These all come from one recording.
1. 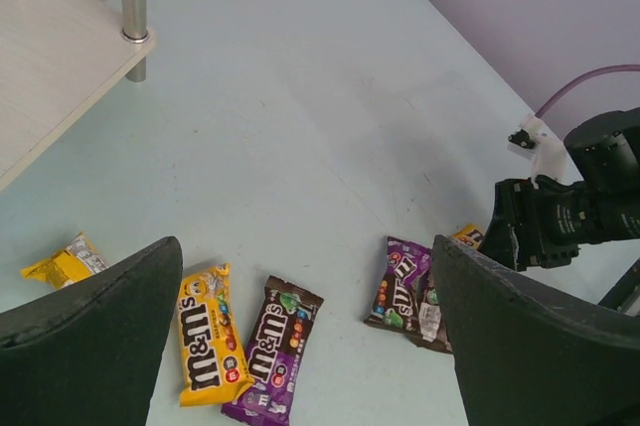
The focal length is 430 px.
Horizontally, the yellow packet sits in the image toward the left.
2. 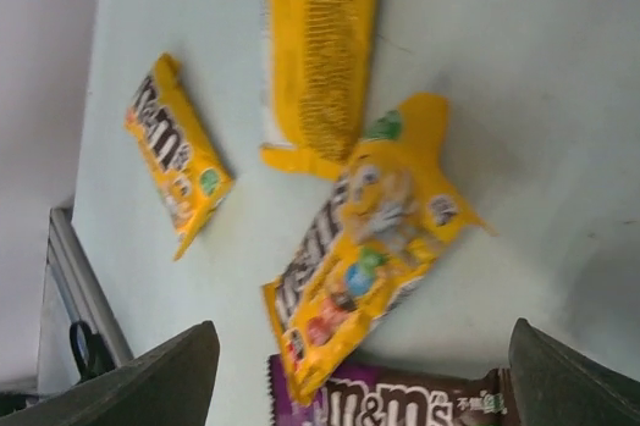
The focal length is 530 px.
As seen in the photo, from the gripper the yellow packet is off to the left.
